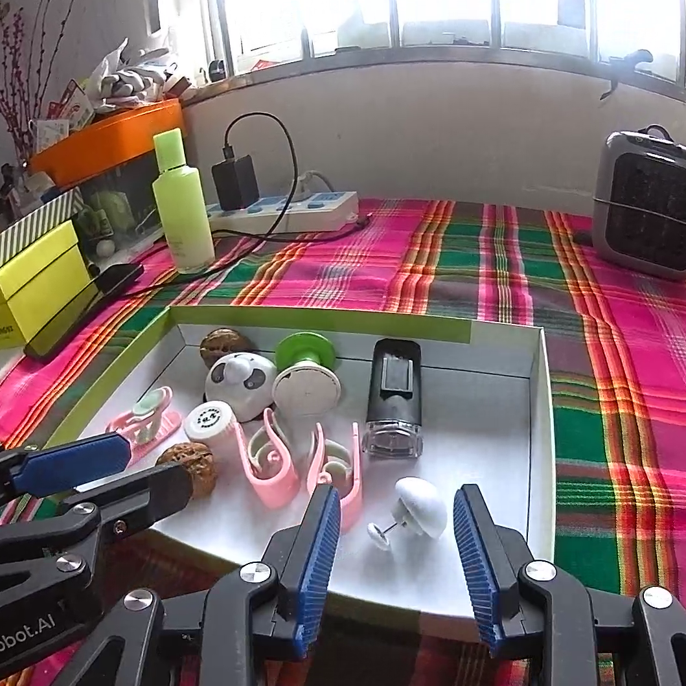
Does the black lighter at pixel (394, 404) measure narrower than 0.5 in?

no

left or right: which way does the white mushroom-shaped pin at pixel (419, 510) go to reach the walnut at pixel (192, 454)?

left

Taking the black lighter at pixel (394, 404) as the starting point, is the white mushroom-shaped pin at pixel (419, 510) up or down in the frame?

down

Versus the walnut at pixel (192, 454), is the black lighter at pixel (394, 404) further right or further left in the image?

right

